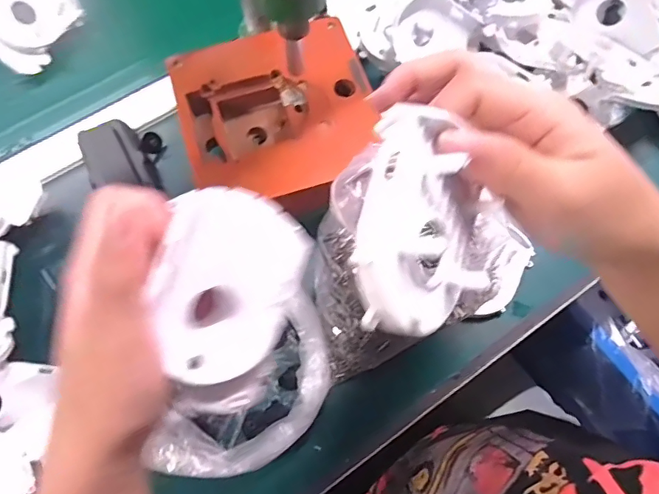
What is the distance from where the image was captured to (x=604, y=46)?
0.443 meters

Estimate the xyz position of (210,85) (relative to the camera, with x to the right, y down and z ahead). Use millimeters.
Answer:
(-95, -129, 385)

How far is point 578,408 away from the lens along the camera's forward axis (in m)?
0.611

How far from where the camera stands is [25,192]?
40.5 cm

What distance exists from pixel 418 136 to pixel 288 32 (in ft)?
0.545

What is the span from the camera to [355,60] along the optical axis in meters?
0.392

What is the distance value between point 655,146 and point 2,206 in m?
0.573

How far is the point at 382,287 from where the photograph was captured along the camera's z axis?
171mm

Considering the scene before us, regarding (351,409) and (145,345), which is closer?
(145,345)

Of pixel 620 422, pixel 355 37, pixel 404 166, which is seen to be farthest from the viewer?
pixel 620 422

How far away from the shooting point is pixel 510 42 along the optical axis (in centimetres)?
44.2

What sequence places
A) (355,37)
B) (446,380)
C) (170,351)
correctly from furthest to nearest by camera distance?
1. (355,37)
2. (446,380)
3. (170,351)

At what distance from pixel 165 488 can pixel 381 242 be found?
0.880 ft

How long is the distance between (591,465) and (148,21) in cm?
130.0

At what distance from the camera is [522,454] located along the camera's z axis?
0.281 m

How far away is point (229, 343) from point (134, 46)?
1231 mm

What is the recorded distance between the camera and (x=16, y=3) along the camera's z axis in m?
0.449

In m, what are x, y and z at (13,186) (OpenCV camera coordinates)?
(-0.266, -0.051, 0.406)

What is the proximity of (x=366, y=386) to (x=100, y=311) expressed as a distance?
0.246 metres

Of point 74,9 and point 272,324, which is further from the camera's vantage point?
point 74,9

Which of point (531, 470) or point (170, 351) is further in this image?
point (531, 470)

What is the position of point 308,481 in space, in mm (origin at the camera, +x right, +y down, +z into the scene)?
(-16, 172, 352)

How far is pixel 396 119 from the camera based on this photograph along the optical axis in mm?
180
